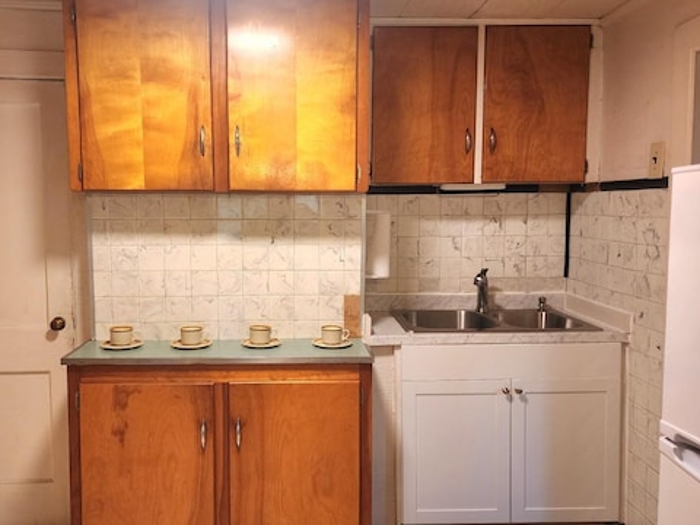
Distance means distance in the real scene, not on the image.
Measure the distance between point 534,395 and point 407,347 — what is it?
586 millimetres

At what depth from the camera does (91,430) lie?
1917 millimetres

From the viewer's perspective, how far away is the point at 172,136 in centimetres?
203

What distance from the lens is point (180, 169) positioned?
80.4 inches

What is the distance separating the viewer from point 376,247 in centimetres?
255

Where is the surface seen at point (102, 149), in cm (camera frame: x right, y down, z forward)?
(-93, -43, 200)

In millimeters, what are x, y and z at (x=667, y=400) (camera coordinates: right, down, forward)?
(800, 349, 1452)

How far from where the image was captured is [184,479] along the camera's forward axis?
6.42 feet

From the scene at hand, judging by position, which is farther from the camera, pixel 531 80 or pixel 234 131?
pixel 531 80

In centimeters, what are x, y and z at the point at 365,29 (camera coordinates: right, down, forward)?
(5, -88, 208)

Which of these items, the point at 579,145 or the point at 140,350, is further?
the point at 579,145

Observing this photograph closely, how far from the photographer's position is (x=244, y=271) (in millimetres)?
2270

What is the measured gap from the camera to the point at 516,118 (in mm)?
2606

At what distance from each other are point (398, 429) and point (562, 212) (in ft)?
4.68

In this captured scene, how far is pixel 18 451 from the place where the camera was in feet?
7.88

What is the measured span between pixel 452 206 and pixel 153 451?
1836 millimetres

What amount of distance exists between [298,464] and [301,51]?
153 centimetres

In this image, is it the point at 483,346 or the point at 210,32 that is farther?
the point at 483,346

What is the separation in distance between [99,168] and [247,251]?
65cm

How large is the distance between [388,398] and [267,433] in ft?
2.01

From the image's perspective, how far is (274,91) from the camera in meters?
2.05
